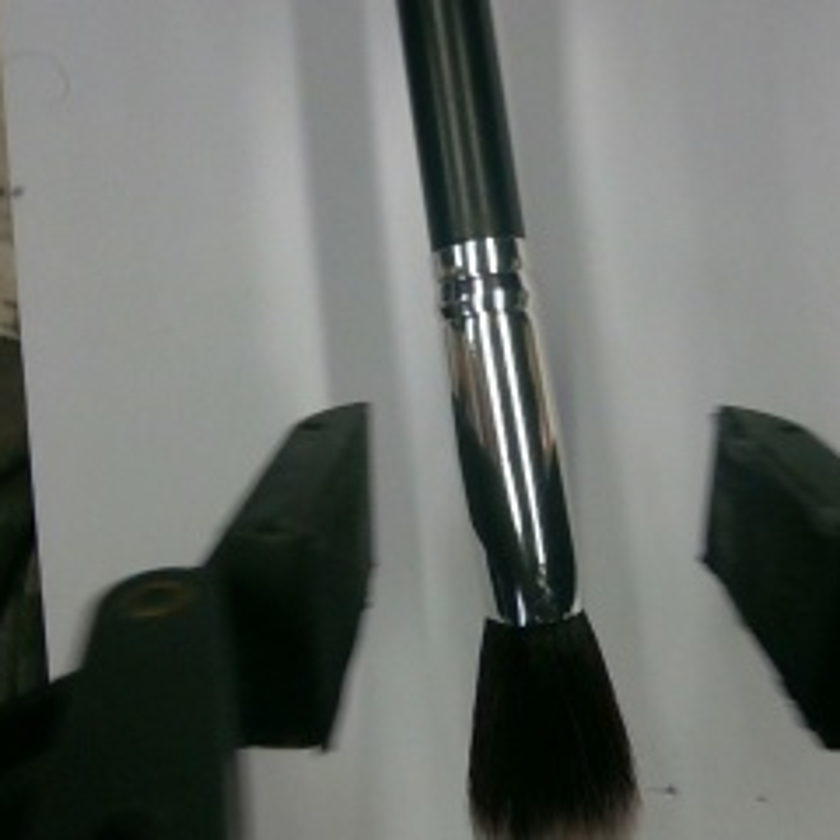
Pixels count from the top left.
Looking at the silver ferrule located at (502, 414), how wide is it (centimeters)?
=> 1.1cm
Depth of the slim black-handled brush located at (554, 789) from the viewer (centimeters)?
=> 8.4cm
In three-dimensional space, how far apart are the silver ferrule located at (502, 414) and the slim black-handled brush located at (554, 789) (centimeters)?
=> 4.2cm
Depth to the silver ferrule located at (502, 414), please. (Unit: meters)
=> 0.087m
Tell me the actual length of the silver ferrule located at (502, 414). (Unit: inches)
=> 1.7in
